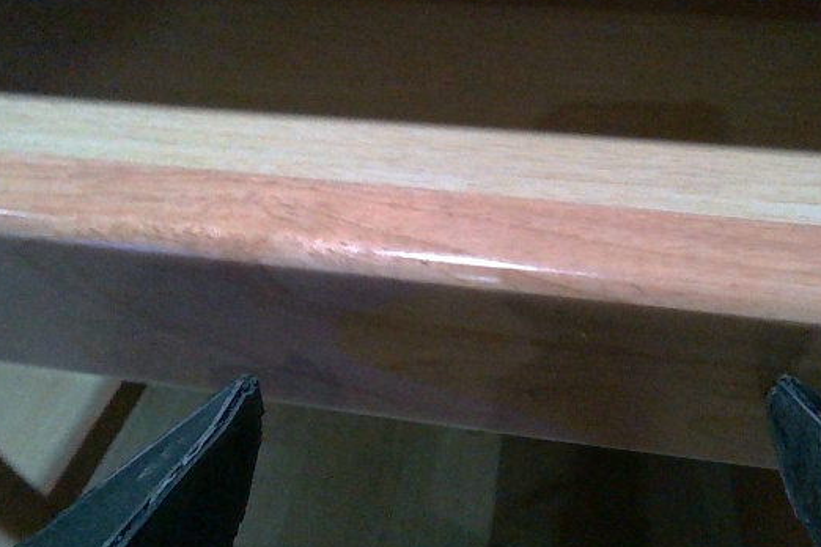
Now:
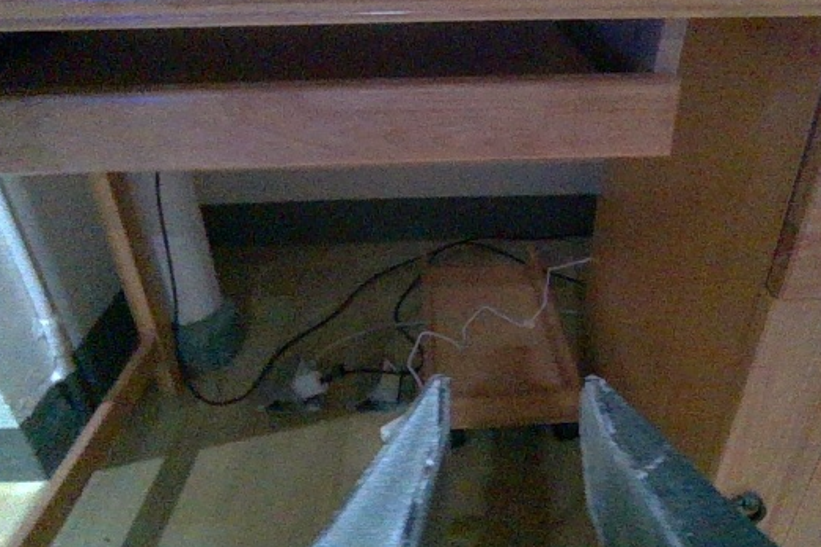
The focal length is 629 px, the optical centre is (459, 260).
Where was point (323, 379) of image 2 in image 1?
hidden
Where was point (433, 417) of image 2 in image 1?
on the gripper
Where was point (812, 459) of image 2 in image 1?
out of view
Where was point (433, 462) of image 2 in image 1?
on the gripper
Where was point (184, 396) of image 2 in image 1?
hidden
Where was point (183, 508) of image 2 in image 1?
hidden
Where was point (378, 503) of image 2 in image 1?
on the gripper
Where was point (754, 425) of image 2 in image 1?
out of view
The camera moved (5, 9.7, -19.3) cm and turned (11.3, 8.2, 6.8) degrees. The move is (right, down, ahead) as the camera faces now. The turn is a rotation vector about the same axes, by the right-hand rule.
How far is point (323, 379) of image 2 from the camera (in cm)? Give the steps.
In image 1: hidden, so can't triangulate
Depth ≈ 109.9 cm
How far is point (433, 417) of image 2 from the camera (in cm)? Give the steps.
In image 1: it moves with the camera, so can't triangulate
Depth ≈ 8.7 cm
